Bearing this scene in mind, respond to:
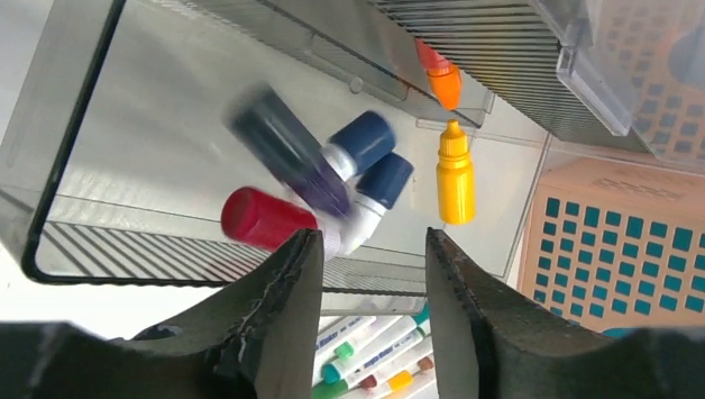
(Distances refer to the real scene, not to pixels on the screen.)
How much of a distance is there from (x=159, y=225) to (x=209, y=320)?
0.534 feet

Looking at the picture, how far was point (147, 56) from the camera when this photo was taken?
0.207 metres

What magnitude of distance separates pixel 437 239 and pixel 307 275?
3.7 centimetres

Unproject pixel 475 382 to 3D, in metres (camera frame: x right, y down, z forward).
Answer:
(0.018, 0.027, 0.071)

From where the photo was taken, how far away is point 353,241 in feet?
0.706

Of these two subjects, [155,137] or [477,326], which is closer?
[477,326]

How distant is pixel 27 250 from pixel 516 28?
12.3cm

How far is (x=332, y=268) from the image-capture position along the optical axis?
0.682 feet

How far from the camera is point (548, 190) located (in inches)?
19.99

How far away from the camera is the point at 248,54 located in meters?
0.241

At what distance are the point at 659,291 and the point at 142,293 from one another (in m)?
0.450

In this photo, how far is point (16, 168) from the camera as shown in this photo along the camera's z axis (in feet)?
0.385

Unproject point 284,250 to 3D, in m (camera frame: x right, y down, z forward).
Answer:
(-0.016, 0.012, 0.121)

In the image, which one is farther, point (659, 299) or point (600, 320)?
point (600, 320)

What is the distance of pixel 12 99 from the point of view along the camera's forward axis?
0.177 metres

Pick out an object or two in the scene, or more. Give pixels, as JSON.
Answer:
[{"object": "blurred purple marker", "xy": [290, 152]}]

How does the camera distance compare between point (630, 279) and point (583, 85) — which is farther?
point (630, 279)

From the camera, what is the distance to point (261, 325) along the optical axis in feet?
0.256
